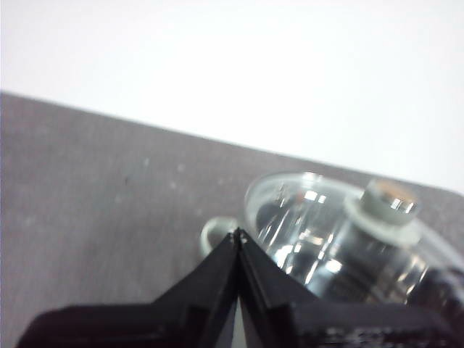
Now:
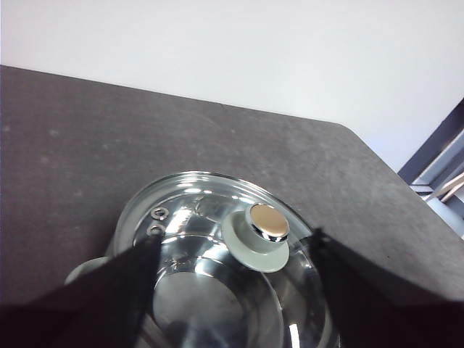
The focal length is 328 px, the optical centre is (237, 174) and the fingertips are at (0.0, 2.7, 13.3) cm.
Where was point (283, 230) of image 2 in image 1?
[412, 201]
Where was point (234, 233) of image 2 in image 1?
[360, 209]
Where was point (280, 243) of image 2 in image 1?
[411, 216]
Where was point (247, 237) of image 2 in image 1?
[374, 210]
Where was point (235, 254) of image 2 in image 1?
[362, 226]
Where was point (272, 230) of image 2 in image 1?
[401, 202]
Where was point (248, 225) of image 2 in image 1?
[374, 200]
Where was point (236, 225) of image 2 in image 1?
[360, 204]
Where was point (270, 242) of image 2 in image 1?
[400, 213]
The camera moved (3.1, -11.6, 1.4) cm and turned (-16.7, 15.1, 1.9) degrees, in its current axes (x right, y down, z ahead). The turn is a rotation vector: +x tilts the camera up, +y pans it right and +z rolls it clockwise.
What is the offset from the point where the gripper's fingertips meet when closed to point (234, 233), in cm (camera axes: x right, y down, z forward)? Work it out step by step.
Same point in image 1: (360, 209)
Lens distortion: small
Corrected for the turn = (360, 209) rotated by (16.7, -15.1, -1.9) degrees = (268, 110)
Shift in y = 110 - 233 = -123 px
Pixels from centre = 110 - 174 = -64 px
Depth = (focal length * move down - pixels from centre * move ahead) / shift = (328 * (-11.6) - (-64) * 1.4) / (-123) = (-3804.8 - (-89.6)) / (-123) = -3715.2 / (-123) = 30.2 cm
Right of the camera = (x - centre x) * depth / focal length = (234 - 237) * 30.2 / 328 = -0.3 cm
Down from the camera = (y - centre y) * depth / focal length = (233 - 174) * 30.2 / 328 = 5.4 cm
Offset = (right, down, depth) - fingertips = (-0.3, 5.4, 30.2) - (0.0, 2.7, 13.3) = (-0.3, 2.7, 16.9) cm
Between the fingers? no
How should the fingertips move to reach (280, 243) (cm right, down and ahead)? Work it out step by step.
Same point in image 1: (411, 216)
Lens distortion: small
Corrected for the turn = (411, 216) rotated by (16.7, -15.1, -1.9) degrees = (312, 116)
Shift in y = 116 - 243 = -127 px
Pixels from centre = 116 - 174 = -58 px
Depth = (focal length * move down - pixels from centre * move ahead) / shift = (328 * (-11.6) - (-58) * 1.4) / (-127) = (-3804.8 - (-81.2)) / (-127) = -3723.6 / (-127) = 29.3 cm
Right of the camera = (x - centre x) * depth / focal length = (280 - 237) * 29.3 / 328 = 3.8 cm
Down from the camera = (y - centre y) * depth / focal length = (243 - 174) * 29.3 / 328 = 6.2 cm
Offset = (right, down, depth) - fingertips = (3.8, 6.2, 29.3) - (0.0, 2.7, 13.3) = (3.8, 3.5, 16.0) cm
Between the fingers? no
